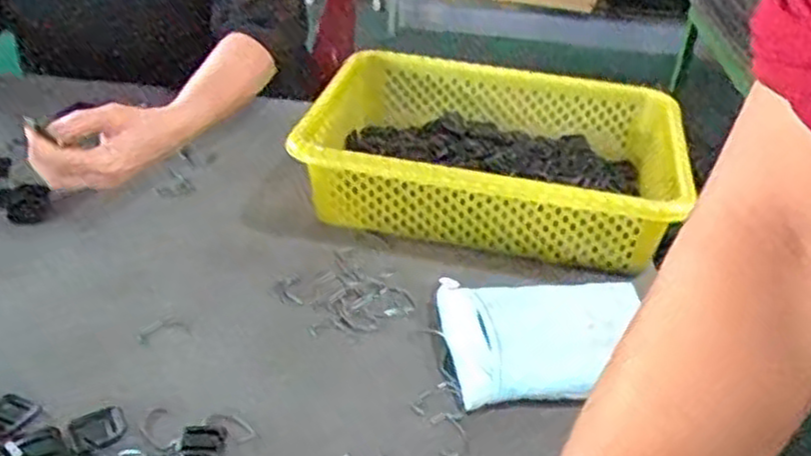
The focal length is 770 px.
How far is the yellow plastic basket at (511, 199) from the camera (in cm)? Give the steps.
Edges: (288, 134), (696, 191)
Real size ≈ 40.6 cm
Size in pixels = √((696 - 288)² + (191 - 134)²) = 412 px
Distance = focal length · real size / size in pixels = 770 · 40.6 / 412 = 75.9 cm
